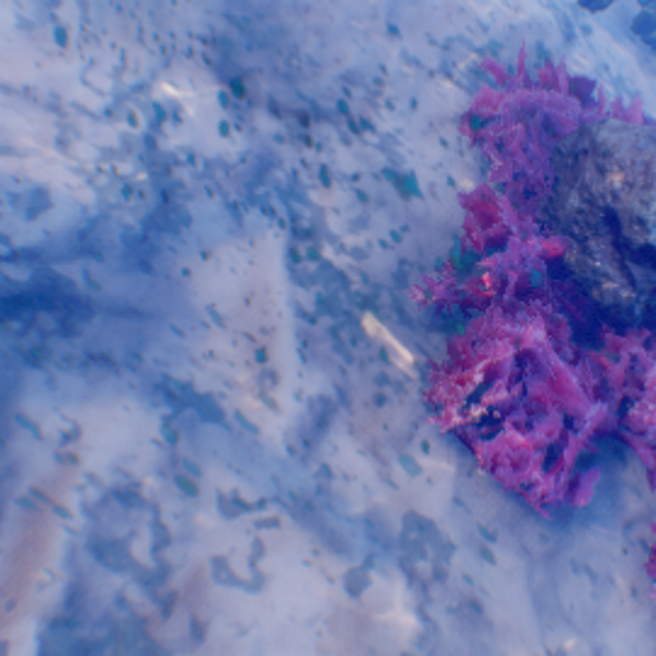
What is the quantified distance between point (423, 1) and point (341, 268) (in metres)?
3.35

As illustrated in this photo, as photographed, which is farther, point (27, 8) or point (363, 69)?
point (363, 69)

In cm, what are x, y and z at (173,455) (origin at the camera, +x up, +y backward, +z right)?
(-67, -461, -78)

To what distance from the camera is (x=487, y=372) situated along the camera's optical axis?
17.2 ft

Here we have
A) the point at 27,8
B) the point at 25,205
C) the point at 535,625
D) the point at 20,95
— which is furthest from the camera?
the point at 27,8

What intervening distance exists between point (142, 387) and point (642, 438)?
337 centimetres

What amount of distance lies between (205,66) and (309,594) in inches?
155

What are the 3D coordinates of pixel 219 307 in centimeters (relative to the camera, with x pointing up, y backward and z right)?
(15, -518, -62)

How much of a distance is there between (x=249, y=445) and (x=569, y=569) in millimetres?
2178

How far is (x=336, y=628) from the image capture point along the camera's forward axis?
4.42 metres

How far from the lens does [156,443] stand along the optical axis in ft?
15.1

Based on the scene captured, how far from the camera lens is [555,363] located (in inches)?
202

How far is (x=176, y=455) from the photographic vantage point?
4.61 meters

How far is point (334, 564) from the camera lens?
4.56 m

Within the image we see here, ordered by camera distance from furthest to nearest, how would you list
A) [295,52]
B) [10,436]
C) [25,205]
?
[295,52] → [25,205] → [10,436]

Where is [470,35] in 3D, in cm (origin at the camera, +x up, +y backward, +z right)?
(290, -734, 140)

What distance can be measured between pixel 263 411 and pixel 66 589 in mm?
1344

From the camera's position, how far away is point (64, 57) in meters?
5.68

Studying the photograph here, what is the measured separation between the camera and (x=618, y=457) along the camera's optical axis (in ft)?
17.8

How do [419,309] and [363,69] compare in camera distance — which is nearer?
[419,309]

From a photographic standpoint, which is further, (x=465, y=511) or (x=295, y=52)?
(x=295, y=52)

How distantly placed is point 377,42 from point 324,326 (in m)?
3.04

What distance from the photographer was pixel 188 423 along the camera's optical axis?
4.72 metres
